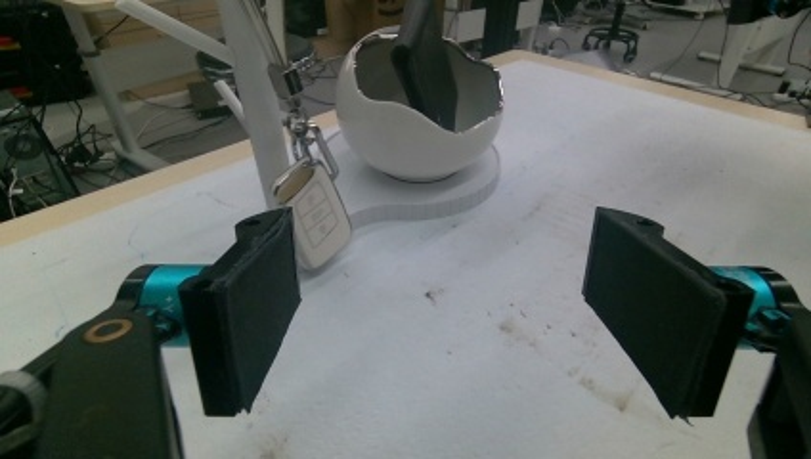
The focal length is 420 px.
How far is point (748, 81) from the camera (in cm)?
242.1
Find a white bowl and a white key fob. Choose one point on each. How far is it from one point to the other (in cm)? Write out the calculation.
White bowl: pixel (421, 152), depth ≈ 30.3 cm
White key fob: pixel (305, 192), depth ≈ 26.0 cm
Offset in the image plane ≈ 8.2 cm
Depth offset = 30.3 − 26.0 = 4.3 cm
Total distance = √(offset in the image plane² + depth offset²) = √(8.2² + 4.3²) = 9.3 cm
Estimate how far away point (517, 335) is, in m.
0.244
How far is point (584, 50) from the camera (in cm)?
277.5
